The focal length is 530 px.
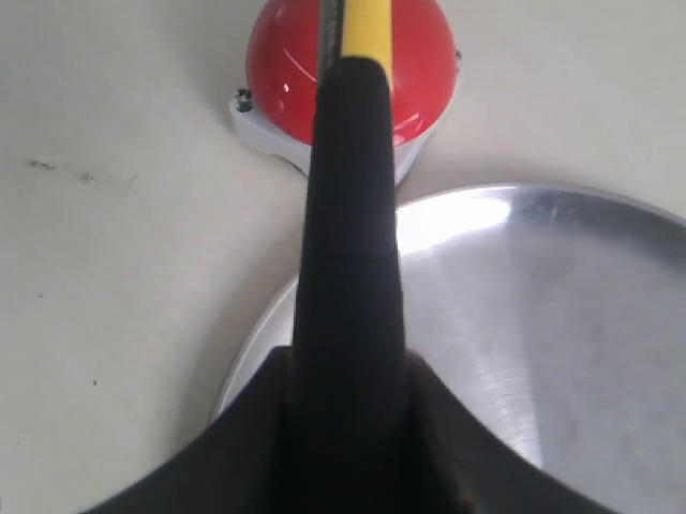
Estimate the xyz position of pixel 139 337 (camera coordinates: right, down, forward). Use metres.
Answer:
(-0.086, 0.043, 0.228)

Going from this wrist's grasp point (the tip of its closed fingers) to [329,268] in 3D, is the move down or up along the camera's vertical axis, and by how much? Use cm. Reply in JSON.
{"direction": "up", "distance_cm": 2.6}

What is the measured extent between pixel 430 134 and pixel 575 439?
0.483 ft

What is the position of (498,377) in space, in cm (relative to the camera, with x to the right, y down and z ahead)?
(6.4, 5.8, 21.7)

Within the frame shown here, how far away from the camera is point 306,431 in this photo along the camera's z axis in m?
0.080

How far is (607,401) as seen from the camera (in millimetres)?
214

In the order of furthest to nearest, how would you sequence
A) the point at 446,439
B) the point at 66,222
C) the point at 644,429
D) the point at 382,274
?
the point at 66,222 > the point at 644,429 > the point at 382,274 > the point at 446,439

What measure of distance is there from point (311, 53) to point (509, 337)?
142 millimetres

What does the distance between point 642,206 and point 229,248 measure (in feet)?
0.600

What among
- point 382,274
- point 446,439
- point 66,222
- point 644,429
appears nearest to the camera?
point 446,439

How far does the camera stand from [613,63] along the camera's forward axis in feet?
0.925

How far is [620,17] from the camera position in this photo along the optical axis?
29.4 centimetres

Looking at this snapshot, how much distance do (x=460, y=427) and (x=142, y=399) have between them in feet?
0.579

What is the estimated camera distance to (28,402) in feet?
0.715

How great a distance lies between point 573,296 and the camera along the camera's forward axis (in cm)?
22.9

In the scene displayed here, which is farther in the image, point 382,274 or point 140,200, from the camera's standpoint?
point 140,200

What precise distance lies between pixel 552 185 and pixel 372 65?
14.4 cm

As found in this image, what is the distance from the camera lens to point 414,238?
234mm

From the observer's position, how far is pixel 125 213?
9.84 inches

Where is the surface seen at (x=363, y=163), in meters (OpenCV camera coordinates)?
(0.004, -0.014, 0.104)

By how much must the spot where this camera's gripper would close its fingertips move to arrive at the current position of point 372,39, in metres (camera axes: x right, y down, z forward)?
(0.008, -0.079, 0.005)

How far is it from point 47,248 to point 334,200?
0.196 m

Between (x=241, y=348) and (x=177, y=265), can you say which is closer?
(x=241, y=348)

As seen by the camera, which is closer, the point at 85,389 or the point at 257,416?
the point at 257,416

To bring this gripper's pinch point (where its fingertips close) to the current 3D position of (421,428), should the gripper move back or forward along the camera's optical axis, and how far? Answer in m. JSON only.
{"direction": "back", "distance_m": 0.042}

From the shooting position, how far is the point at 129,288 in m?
0.236

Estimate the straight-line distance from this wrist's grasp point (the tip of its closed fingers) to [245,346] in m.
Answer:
0.104
